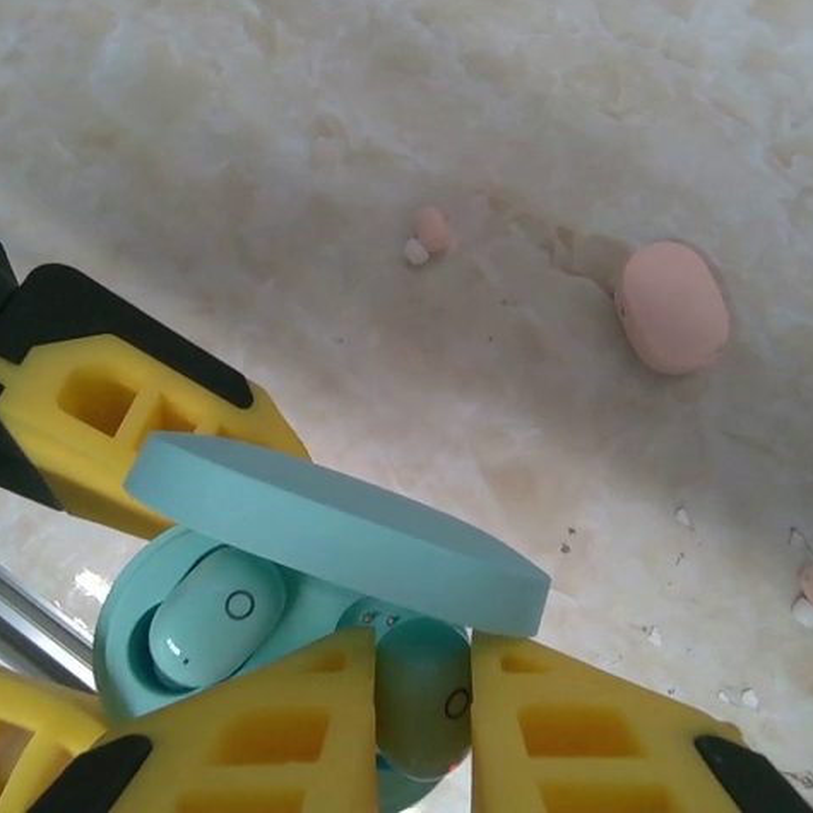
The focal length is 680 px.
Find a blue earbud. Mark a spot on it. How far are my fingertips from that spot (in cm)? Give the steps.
Where the fingertips would meet: pixel (425, 663), depth ≈ 9.3 cm
Blue earbud: pixel (225, 608), depth ≈ 9.6 cm
Forward = object depth - fingertip depth = 9.6 - 9.3 = 0.3 cm
Right of the fingertips ≈ -2.9 cm
Down from the fingertips ≈ -0.7 cm
Straight-line distance = sqrt(forward^2 + right^2 + down^2) = sqrt(0.3^2 + (-2.9)^2 + (-0.7)^2) = 3.0 cm
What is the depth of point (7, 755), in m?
0.088
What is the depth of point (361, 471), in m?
0.312
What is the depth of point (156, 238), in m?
0.333
